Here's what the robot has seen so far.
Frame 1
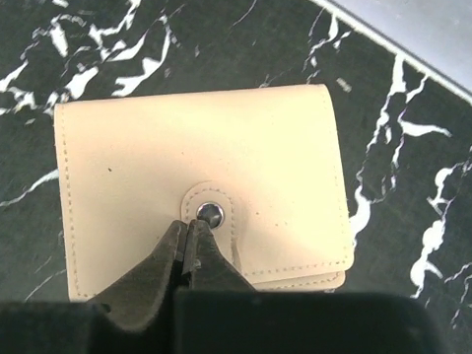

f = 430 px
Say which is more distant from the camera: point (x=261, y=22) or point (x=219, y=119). point (x=261, y=22)
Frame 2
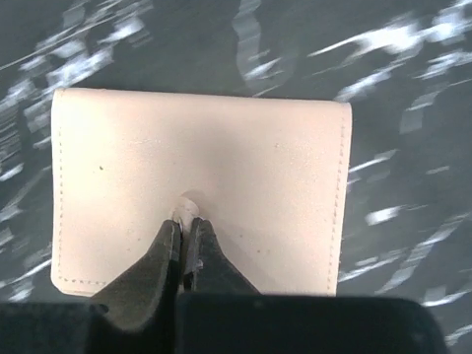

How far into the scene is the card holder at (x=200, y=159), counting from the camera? 6.1 inches
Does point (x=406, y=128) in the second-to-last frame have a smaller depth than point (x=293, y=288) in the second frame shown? no
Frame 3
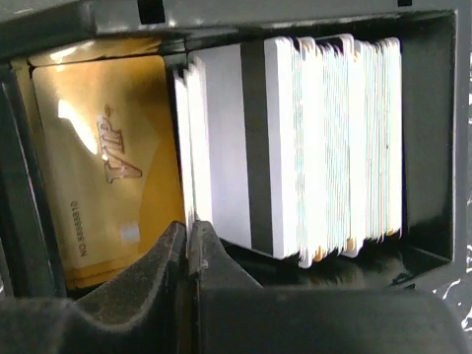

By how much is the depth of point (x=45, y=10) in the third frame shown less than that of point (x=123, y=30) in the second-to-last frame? 2.0 inches
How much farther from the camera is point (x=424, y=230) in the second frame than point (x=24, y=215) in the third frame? 1.0 inches
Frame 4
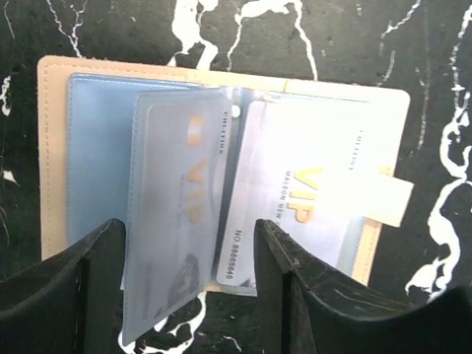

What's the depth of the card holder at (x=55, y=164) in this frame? 6.9 inches
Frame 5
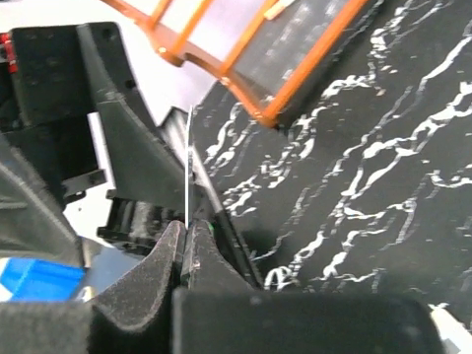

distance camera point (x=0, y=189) 7.1 inches
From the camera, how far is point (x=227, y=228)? 21.9 inches
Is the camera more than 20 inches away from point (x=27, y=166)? no
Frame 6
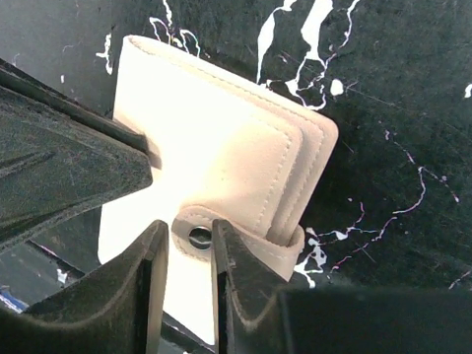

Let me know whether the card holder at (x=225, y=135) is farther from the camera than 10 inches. no
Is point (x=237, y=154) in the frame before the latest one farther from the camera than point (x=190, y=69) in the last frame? yes
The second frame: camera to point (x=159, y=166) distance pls 6.2 inches
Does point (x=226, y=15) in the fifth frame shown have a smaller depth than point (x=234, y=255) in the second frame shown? no
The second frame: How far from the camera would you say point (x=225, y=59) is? 6.2 inches
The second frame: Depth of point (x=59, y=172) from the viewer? 6.2 inches
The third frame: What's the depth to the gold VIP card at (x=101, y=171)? 6.9 inches
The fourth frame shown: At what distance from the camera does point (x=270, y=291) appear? 4.4 inches
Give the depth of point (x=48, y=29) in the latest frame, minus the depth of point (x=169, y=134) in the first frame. 1.0 inches
